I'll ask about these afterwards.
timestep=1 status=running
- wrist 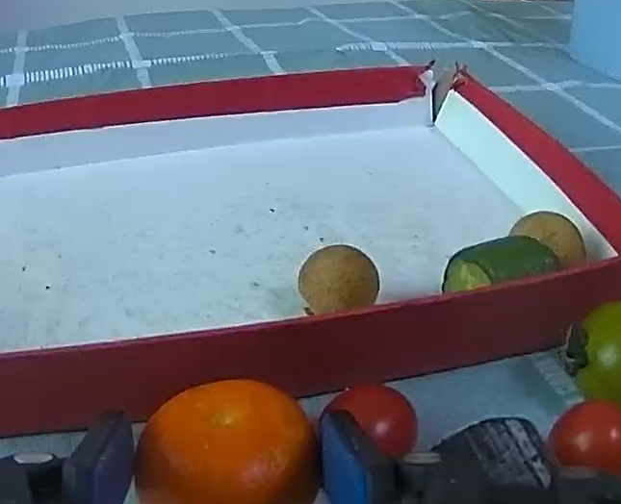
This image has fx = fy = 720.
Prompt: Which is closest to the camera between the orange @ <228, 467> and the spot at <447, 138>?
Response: the orange @ <228, 467>

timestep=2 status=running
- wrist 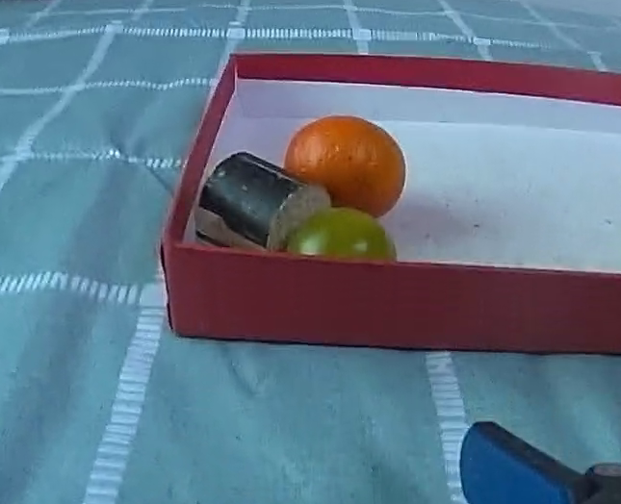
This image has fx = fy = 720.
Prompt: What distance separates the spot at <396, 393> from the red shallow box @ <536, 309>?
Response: about 4.8 centimetres

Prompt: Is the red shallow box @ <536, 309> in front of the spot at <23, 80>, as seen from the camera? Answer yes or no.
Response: yes

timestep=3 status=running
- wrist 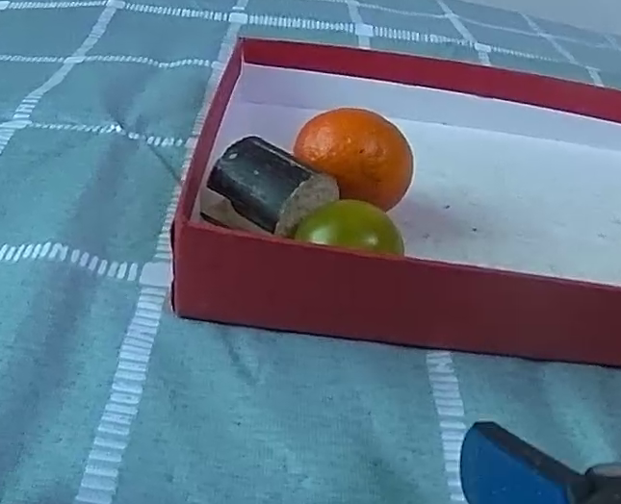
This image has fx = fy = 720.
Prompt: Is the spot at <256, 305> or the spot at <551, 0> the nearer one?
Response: the spot at <256, 305>

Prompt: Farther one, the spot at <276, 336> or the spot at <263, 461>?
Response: the spot at <276, 336>

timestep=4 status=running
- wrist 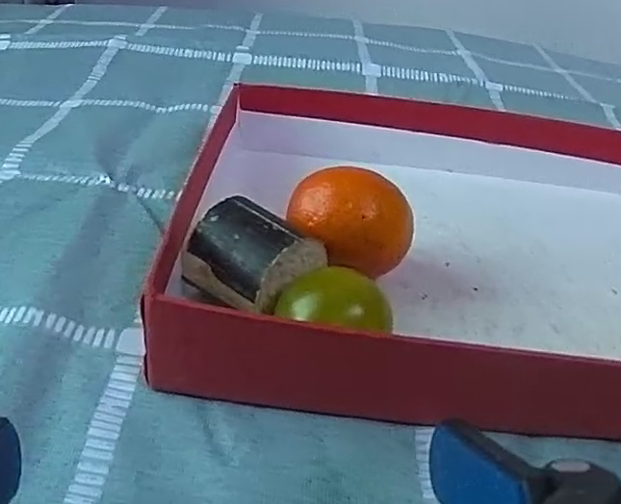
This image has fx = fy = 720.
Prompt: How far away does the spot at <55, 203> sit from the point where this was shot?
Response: about 28.4 centimetres

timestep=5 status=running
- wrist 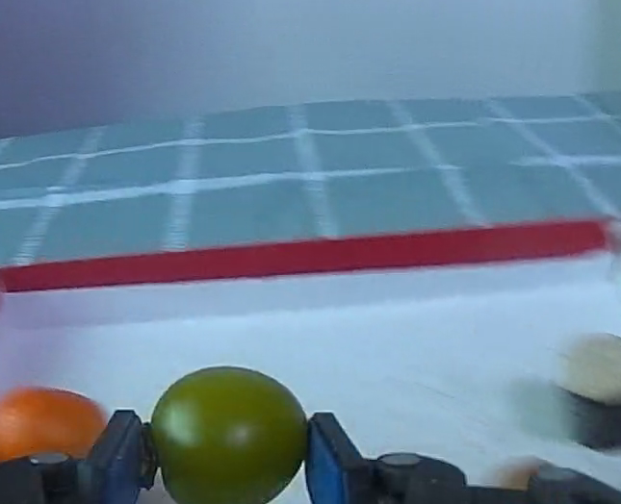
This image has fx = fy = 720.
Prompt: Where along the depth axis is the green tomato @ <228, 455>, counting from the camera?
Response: about 12.8 centimetres

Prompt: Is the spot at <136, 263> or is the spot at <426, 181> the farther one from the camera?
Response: the spot at <426, 181>

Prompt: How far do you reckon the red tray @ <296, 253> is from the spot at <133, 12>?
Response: about 92.3 centimetres

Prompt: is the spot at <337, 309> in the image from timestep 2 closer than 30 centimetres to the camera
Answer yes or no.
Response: yes

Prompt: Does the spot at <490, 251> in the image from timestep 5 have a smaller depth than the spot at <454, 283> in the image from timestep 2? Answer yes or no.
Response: no

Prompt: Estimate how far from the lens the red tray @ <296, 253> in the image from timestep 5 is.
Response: about 32.6 centimetres

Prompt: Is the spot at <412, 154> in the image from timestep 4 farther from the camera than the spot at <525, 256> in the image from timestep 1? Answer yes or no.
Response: yes

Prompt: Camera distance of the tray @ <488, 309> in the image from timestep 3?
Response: about 20.3 centimetres

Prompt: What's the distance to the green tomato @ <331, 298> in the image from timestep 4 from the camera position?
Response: about 19.7 centimetres

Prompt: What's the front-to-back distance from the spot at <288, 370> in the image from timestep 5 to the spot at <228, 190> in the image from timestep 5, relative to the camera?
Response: about 17.8 centimetres

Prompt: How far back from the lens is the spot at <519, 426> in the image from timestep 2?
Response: about 19.0 centimetres

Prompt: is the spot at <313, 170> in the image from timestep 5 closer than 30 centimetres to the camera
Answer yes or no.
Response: no

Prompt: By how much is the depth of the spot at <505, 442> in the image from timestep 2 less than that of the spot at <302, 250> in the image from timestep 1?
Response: 14.7 centimetres

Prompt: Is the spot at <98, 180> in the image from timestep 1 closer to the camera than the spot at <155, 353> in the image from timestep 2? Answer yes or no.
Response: no

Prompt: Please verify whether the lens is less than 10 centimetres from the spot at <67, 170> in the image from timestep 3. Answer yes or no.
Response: no

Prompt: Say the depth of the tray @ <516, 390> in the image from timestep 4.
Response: about 18.7 centimetres

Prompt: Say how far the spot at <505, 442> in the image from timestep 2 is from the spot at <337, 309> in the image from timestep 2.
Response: about 8.5 centimetres

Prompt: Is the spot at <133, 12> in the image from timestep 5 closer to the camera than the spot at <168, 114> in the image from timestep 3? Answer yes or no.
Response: no

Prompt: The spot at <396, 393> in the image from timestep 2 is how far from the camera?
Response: about 20.0 centimetres

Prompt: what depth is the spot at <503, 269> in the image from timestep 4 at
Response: about 27.5 centimetres

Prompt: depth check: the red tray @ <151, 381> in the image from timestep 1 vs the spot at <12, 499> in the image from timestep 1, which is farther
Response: the red tray @ <151, 381> in the image from timestep 1

